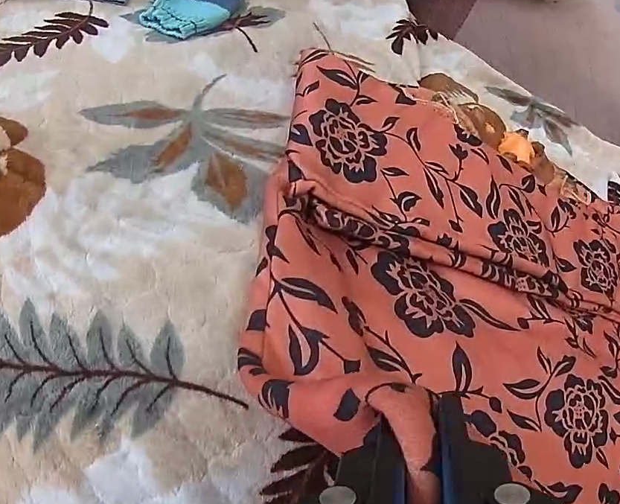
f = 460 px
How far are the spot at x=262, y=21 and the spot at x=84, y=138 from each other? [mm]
244 millimetres
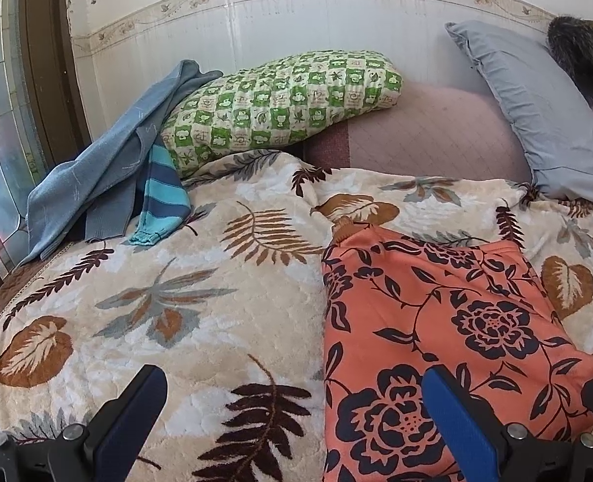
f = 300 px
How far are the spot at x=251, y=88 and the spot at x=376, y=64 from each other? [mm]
269 millimetres
